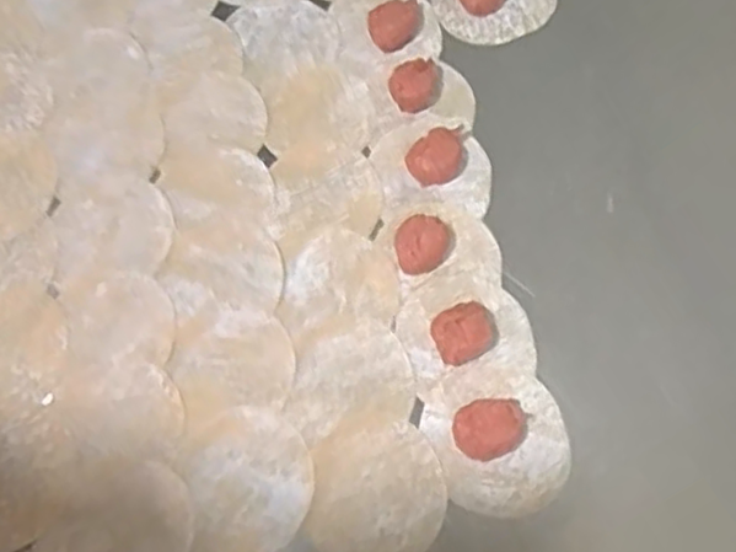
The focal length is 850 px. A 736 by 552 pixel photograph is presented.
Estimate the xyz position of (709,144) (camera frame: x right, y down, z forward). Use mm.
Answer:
(225, -87, 552)

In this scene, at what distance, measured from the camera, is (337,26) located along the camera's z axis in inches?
23.61

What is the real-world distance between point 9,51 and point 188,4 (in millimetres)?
132

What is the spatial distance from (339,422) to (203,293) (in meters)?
0.118

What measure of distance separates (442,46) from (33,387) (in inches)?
13.85

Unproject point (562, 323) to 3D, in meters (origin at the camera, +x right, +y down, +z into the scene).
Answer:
(0.117, 0.028, 0.511)

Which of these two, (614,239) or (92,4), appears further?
(92,4)

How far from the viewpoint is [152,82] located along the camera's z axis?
0.585 metres

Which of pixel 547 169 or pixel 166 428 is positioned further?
pixel 547 169

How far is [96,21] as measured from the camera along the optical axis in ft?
1.996

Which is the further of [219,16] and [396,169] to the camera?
[219,16]

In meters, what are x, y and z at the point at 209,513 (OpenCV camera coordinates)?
(-0.088, 0.132, 0.478)

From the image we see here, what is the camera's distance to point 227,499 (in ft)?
1.574

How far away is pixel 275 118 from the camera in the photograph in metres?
0.573

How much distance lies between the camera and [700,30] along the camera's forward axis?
0.590m

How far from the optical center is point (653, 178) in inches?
21.56

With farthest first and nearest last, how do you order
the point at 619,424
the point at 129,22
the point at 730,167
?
the point at 129,22, the point at 730,167, the point at 619,424

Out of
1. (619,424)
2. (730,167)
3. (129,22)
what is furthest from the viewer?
(129,22)

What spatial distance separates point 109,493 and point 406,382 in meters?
0.180

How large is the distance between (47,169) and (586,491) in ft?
1.300

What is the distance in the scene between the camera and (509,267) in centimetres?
52.4

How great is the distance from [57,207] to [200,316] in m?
0.128

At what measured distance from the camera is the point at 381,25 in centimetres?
58.8
